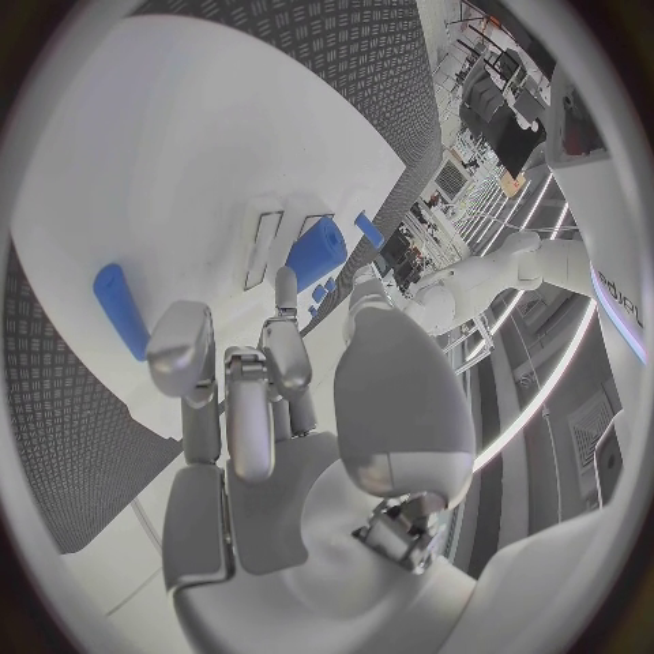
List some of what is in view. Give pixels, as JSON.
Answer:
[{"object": "blue cylinder", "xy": [315, 255]}]

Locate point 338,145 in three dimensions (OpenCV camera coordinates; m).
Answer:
(0.014, -0.108, 0.111)

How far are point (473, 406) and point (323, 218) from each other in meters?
2.751

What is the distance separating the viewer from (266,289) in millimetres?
180

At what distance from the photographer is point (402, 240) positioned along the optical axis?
164.7 centimetres

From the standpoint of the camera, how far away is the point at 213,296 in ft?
0.393

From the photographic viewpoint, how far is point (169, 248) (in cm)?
6.9

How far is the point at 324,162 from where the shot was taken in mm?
115

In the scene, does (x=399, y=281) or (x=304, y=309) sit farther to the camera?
(x=399, y=281)

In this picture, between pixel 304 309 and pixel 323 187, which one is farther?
pixel 304 309

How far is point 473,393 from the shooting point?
190.5cm

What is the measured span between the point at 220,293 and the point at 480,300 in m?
0.479

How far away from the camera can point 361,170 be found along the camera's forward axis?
0.520 ft

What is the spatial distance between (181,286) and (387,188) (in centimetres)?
29.1

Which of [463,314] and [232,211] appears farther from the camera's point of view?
[463,314]

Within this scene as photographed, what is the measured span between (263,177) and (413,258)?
1.855 m

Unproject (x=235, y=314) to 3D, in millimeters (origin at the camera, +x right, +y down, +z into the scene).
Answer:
(-80, -9, 161)

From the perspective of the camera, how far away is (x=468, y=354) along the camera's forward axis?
212.6cm
